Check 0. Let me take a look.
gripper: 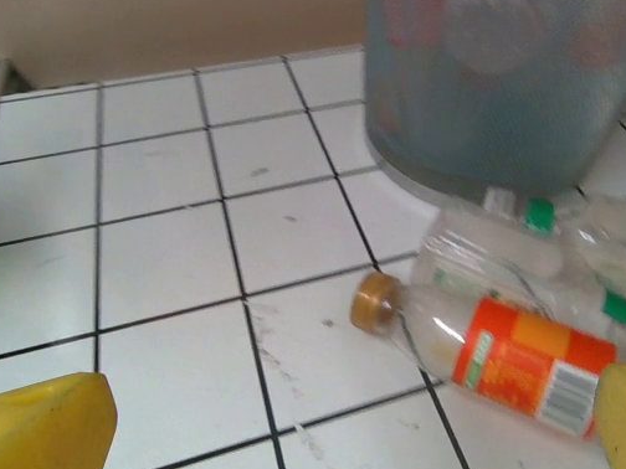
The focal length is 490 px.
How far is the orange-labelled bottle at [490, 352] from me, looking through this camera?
261 millimetres or so.
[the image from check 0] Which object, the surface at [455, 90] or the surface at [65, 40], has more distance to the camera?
That's the surface at [65, 40].
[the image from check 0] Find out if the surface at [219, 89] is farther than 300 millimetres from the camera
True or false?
true
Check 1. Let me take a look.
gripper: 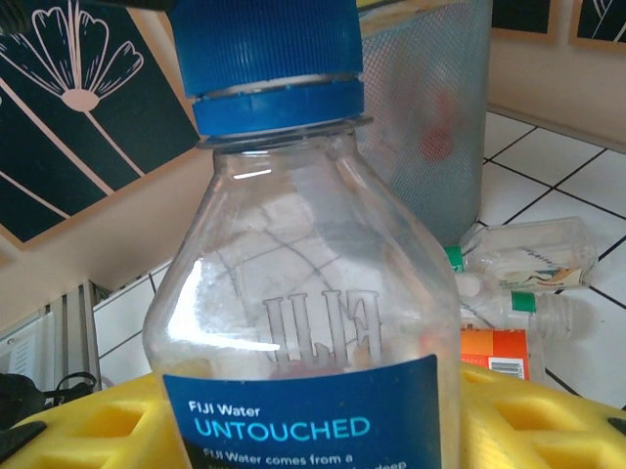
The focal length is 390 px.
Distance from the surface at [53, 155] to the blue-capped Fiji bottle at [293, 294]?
Best guess: 606 millimetres.
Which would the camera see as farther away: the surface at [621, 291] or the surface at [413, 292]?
The surface at [621, 291] is the more distant one.
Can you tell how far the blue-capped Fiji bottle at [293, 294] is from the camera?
Estimated at 63 millimetres.
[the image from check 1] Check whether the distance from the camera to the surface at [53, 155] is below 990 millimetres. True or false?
true
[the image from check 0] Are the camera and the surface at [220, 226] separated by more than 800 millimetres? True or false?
false
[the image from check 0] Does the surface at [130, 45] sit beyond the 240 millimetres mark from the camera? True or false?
true
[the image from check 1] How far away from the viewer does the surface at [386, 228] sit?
I'd estimate 72 millimetres.
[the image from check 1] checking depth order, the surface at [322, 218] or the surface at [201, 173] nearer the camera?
That would be the surface at [322, 218].
